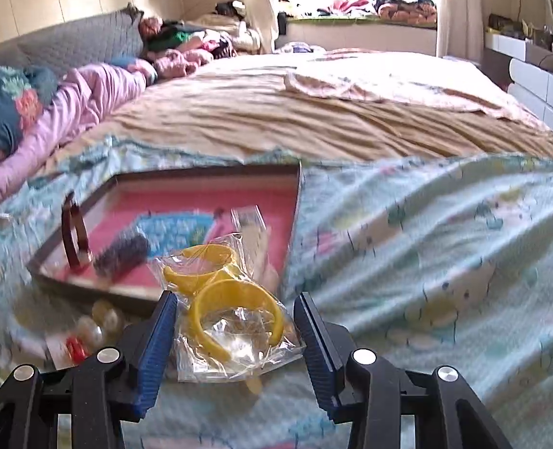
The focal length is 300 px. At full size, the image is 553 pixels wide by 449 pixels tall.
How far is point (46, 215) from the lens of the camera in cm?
43.1

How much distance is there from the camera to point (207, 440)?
15.6 centimetres

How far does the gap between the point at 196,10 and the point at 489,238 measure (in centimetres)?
310.1

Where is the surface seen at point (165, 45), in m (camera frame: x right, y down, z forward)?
(-0.765, -1.318, 1.763)

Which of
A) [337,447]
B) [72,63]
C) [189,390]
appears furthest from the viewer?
[72,63]

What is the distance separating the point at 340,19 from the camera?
2.213 m

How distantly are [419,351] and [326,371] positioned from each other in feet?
0.548

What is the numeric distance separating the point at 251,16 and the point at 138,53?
1.032 metres

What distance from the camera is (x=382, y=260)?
0.270 meters

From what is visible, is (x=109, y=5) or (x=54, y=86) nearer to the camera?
(x=54, y=86)

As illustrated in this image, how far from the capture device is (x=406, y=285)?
248 mm

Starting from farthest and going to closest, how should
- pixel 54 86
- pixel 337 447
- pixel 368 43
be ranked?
1. pixel 368 43
2. pixel 54 86
3. pixel 337 447

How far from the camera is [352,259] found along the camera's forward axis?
0.928ft

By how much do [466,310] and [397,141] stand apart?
1.133 feet

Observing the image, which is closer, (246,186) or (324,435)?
(324,435)

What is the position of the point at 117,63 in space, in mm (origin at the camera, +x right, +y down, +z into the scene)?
(-720, -774, 1095)

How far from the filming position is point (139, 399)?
2.32 inches

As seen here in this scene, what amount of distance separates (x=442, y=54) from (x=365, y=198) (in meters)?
2.545

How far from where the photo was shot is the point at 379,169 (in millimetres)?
389

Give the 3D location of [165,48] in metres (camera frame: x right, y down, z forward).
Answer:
(-0.765, -1.298, 1.768)

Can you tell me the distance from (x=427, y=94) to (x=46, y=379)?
92.0 cm

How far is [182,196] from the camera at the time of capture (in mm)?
409

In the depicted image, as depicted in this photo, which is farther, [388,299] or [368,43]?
[368,43]
